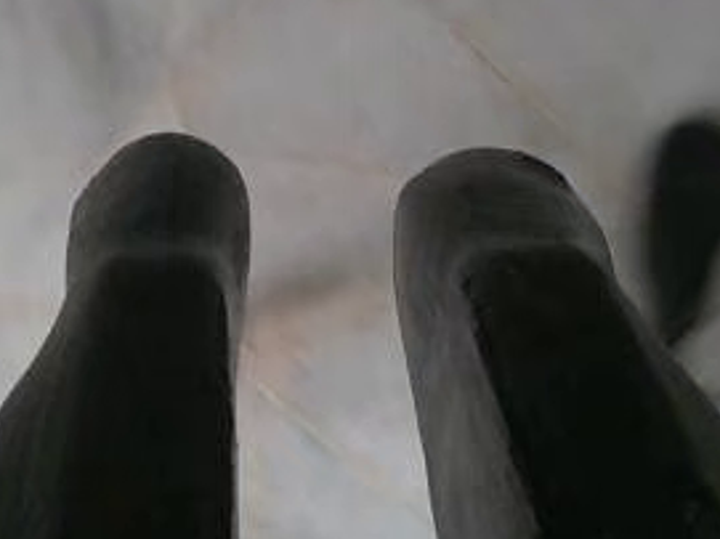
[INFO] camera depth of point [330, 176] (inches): 25
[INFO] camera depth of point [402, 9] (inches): 24
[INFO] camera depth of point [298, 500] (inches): 27
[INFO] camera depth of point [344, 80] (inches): 24
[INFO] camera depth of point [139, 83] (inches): 25
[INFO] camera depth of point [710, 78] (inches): 24
